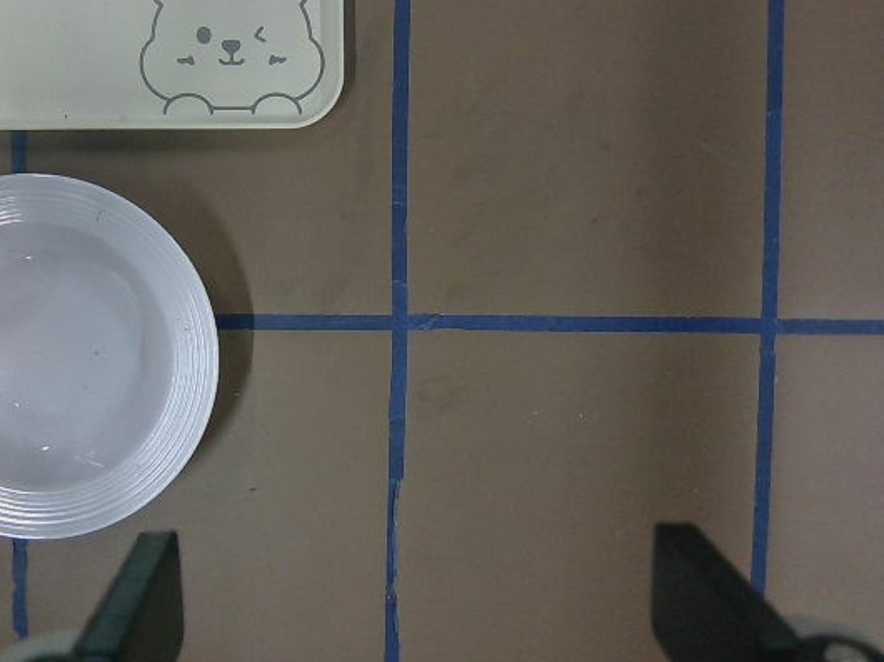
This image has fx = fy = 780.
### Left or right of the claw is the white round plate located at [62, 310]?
Left.

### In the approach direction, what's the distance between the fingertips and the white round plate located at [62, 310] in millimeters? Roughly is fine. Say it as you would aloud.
Three hundred thirty-eight millimetres.

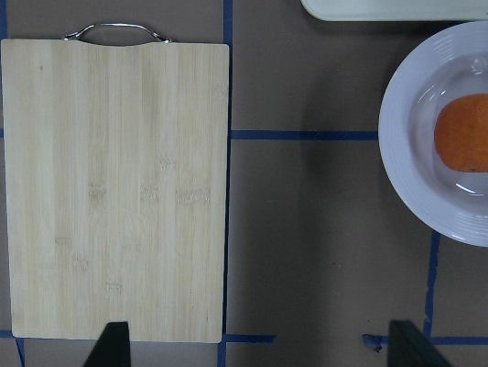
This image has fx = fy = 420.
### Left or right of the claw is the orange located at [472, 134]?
Right.

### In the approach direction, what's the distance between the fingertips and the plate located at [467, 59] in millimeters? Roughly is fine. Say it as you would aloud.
Two hundred ninety-two millimetres.

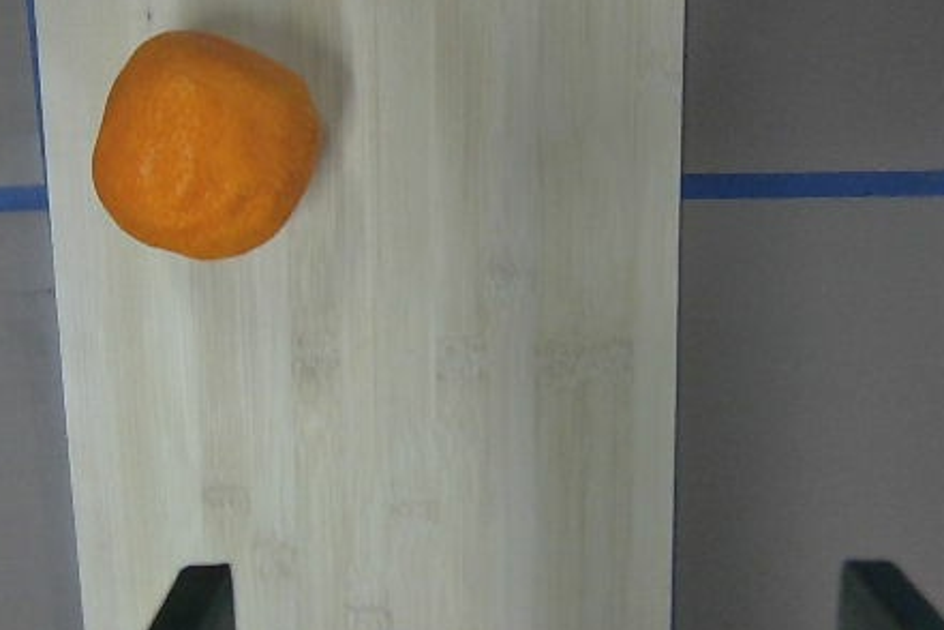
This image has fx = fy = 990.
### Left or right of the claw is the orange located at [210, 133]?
Left.

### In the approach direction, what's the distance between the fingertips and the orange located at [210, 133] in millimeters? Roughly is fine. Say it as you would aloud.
One hundred fifty-four millimetres.

